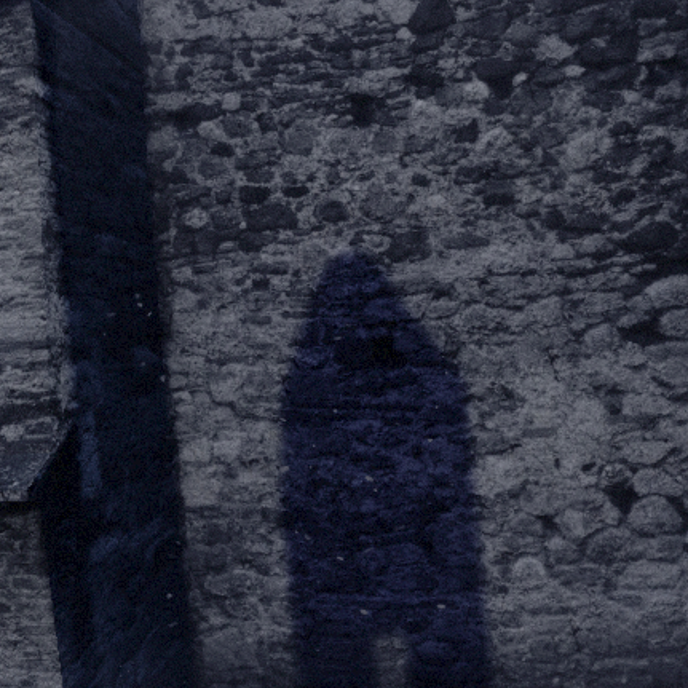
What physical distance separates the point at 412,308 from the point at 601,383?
1296 millimetres

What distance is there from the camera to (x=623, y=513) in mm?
3194

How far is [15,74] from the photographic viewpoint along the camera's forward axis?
2.68m

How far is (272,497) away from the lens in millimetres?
3644

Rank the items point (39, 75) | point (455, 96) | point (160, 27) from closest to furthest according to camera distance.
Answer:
1. point (39, 75)
2. point (455, 96)
3. point (160, 27)

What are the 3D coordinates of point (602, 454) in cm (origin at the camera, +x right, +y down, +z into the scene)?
(167, 70, 319)

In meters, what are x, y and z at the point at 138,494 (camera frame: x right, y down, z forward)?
(-1.27, 0.93, 3.36)

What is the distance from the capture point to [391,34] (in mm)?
3226

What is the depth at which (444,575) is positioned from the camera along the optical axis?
3454 mm

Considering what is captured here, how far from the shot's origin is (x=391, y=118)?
3.27 m

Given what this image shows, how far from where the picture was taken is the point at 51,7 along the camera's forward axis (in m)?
2.77

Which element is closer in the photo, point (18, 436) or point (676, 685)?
point (18, 436)

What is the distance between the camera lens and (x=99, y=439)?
120 inches

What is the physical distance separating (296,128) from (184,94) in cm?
83

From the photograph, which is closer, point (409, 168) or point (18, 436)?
point (18, 436)

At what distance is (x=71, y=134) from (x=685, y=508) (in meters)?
4.28

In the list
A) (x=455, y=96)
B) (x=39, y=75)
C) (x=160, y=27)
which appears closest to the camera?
(x=39, y=75)

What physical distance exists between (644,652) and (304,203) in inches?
145

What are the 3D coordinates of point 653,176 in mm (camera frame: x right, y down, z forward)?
(1934, -1048, 2986)

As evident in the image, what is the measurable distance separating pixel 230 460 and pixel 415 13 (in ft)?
10.6

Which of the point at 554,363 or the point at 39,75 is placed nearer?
the point at 39,75

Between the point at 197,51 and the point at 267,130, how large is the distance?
0.73 meters

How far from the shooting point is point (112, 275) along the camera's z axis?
3.21 m
